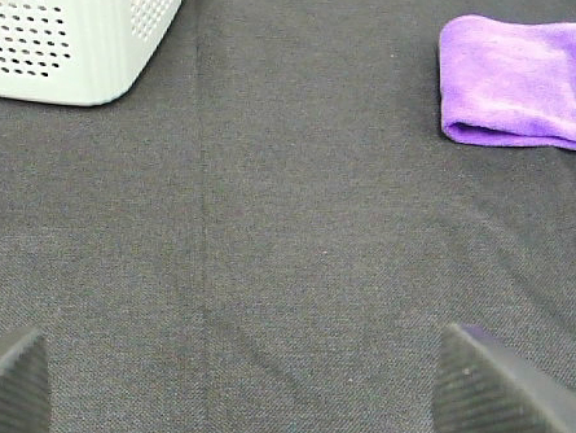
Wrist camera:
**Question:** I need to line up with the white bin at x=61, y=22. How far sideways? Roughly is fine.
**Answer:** About 5 in left, I think.

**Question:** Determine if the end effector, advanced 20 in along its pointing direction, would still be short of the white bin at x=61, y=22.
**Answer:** No.

